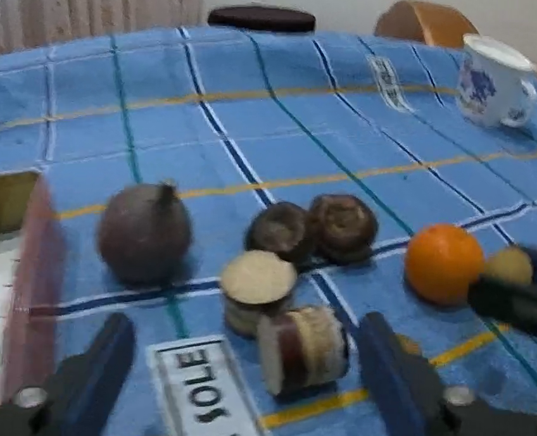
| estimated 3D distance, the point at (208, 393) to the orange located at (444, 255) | 13.3 centimeters |
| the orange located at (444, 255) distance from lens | 18.5 centimeters |
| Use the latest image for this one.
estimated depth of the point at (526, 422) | 6.4 centimeters |
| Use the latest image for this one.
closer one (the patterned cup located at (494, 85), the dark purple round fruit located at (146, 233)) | The dark purple round fruit |
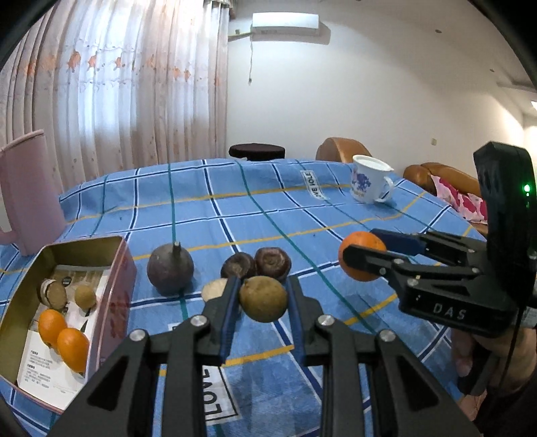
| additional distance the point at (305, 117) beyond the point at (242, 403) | 210.5 centimeters |
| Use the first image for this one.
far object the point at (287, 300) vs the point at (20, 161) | The point at (20, 161) |
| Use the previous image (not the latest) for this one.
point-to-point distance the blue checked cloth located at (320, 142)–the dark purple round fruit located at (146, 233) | 20.5 centimeters |
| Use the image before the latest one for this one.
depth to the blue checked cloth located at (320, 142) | 33.3 centimeters |
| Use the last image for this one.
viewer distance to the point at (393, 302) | 18.7 centimeters |
